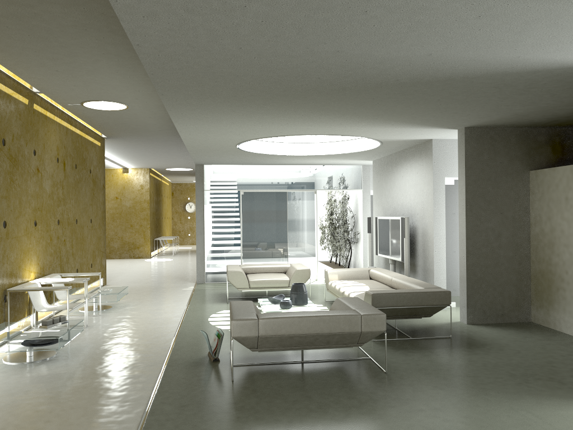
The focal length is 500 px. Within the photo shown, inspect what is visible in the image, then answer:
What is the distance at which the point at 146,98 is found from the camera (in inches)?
293

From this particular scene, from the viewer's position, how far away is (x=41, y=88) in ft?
22.3

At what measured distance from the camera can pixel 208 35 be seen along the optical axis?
3.23 m

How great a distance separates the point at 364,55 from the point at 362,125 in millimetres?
2954

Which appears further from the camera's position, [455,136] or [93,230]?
[93,230]

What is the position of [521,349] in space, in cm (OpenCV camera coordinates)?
(262, 150, 554)

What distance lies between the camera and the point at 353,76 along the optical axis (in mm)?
4231

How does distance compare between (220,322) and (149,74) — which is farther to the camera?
(220,322)

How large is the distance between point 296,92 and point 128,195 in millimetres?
14482

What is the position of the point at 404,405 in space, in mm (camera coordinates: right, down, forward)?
(939, 1515, 3957)

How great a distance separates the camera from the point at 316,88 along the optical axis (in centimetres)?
463

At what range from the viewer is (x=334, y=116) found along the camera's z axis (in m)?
5.93

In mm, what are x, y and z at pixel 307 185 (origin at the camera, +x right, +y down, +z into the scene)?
(491, -687, 11610)

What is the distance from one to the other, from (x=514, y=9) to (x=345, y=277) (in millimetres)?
5999

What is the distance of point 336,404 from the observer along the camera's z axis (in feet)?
13.1

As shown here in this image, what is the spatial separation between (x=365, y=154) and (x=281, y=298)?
3.75 m

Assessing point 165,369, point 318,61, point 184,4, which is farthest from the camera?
point 165,369

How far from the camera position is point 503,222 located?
6.87 meters

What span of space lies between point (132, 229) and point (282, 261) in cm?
856

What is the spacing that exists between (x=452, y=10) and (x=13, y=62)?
16.3 ft

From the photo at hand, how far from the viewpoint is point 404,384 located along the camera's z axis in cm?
442

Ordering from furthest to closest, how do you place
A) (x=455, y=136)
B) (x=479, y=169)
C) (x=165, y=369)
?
(x=455, y=136)
(x=479, y=169)
(x=165, y=369)

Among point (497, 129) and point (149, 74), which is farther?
point (497, 129)
